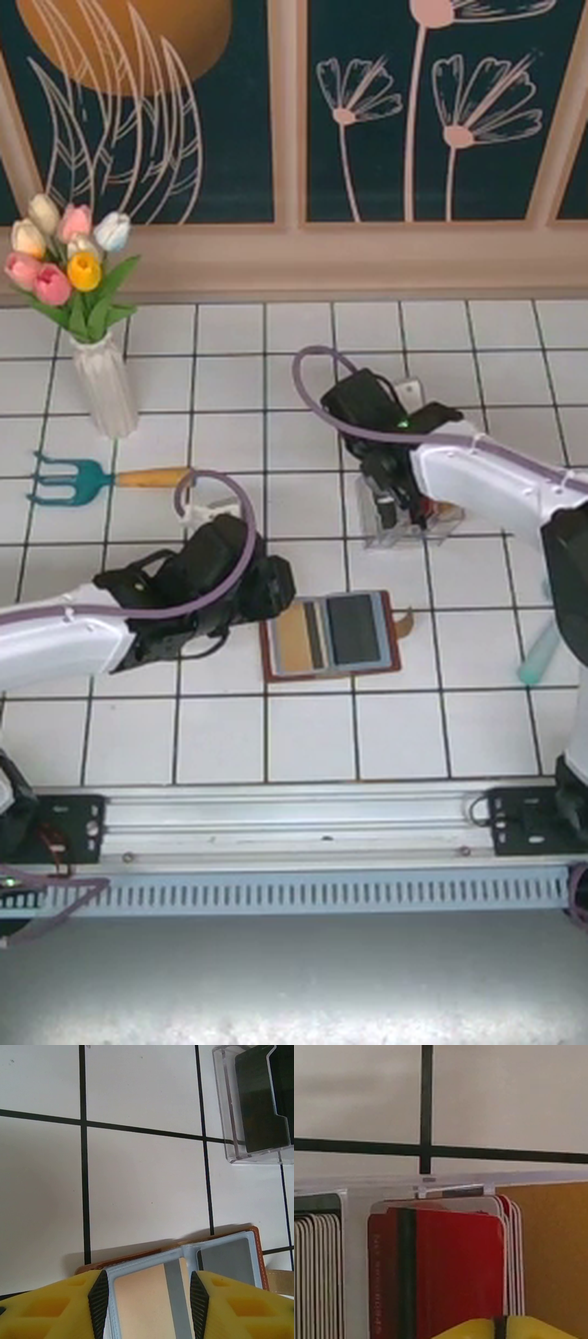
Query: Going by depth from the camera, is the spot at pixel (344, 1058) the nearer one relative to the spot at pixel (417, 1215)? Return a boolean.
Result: false
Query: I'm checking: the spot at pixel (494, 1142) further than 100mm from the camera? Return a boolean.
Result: true
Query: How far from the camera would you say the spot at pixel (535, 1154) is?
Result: about 185mm
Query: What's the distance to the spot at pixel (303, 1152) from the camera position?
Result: about 163mm
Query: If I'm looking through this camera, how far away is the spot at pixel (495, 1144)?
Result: about 181mm
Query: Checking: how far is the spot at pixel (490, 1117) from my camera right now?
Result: about 180mm
